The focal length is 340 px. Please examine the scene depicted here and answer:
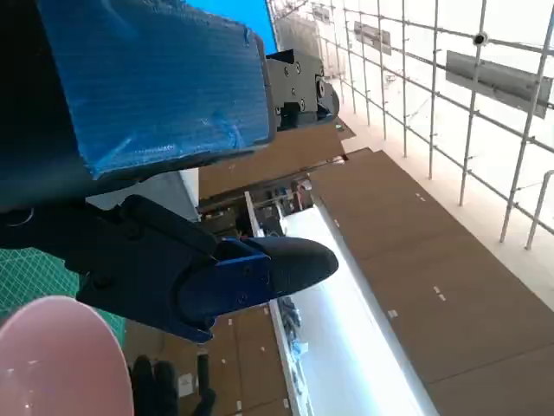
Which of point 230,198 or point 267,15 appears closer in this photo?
point 267,15

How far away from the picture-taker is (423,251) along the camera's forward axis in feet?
7.934

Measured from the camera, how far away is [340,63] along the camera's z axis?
5.284 meters

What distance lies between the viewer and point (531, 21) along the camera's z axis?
236.7 cm

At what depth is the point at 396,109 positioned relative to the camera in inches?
168.82

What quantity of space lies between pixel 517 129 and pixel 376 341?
6.628ft

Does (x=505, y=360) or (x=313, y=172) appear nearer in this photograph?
(x=505, y=360)

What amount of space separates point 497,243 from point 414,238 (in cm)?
80.3

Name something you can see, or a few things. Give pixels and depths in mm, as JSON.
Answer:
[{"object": "bowl", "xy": [56, 360], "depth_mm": 328}]

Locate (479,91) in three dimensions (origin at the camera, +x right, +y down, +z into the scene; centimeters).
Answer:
(175.7, -102.5, 290.6)

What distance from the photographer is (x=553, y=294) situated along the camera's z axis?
229.0 centimetres

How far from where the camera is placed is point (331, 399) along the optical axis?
207.3cm

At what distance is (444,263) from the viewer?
2288 millimetres

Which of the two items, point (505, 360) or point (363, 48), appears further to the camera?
point (363, 48)

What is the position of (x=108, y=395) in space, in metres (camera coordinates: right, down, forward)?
(-0.170, 0.189, 0.342)

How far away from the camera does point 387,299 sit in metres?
2.180

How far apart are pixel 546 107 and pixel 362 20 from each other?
2.911 m

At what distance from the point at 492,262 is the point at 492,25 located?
1899 mm
